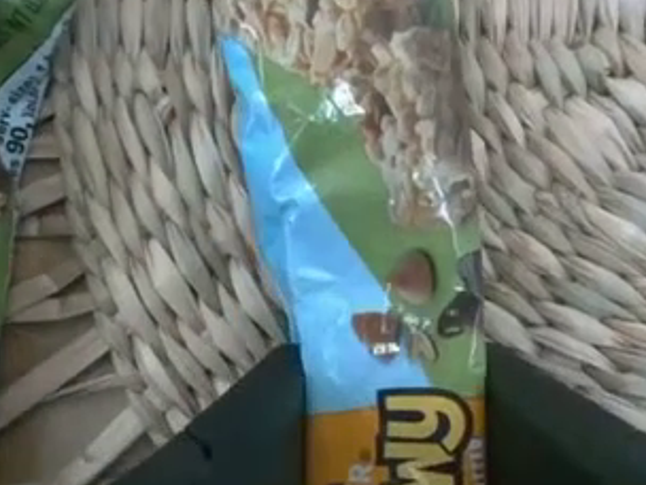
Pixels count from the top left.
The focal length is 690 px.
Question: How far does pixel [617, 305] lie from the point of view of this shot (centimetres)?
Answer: 10.8 centimetres

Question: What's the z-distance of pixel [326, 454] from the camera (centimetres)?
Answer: 9.7 centimetres

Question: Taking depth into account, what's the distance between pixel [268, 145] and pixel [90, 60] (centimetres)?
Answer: 4.2 centimetres

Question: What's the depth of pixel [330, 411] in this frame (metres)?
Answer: 0.098 metres

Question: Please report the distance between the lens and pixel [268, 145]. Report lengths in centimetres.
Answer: 10.4 centimetres

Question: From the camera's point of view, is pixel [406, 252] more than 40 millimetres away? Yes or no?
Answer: yes

